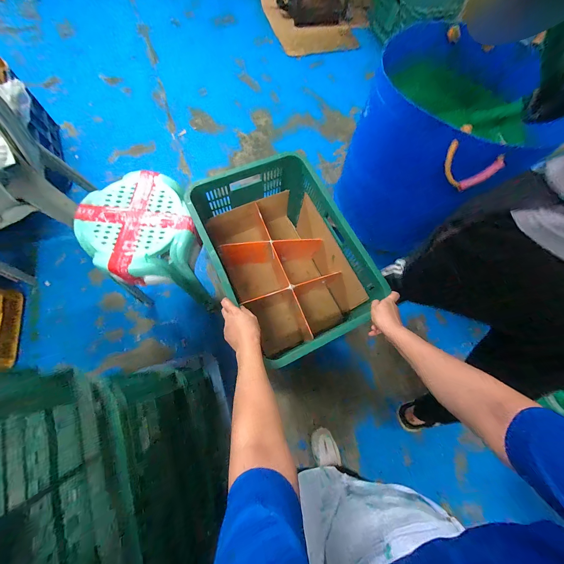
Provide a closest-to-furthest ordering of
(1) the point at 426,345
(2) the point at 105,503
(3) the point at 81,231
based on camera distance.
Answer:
(2) the point at 105,503 → (1) the point at 426,345 → (3) the point at 81,231

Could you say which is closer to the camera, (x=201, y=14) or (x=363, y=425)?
(x=363, y=425)

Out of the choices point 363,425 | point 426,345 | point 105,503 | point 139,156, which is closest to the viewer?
point 105,503

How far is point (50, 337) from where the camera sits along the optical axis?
3.521ft

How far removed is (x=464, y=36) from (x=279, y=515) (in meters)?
1.409

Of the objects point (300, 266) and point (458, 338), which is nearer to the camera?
point (300, 266)

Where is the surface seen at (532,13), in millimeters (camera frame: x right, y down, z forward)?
(652, -698, 626)

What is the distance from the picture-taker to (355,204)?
1099mm

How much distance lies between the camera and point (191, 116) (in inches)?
56.36

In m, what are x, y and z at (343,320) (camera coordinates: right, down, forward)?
(0.218, 0.138, 0.852)

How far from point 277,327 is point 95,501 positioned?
1.909ft

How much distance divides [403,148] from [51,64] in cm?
218.7

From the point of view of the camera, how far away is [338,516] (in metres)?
0.437

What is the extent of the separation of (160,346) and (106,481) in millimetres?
822

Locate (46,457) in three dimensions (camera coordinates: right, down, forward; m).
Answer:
(-0.223, 0.166, 0.228)

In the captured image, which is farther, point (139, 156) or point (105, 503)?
point (139, 156)

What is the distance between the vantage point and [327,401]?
1071mm

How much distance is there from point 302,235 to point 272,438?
2.370 feet

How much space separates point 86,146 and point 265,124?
102.1cm

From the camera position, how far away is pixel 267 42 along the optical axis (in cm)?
171.3

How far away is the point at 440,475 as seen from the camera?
0.930m

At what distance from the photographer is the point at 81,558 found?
8.93 inches

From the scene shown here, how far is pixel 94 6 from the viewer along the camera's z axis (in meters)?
1.656
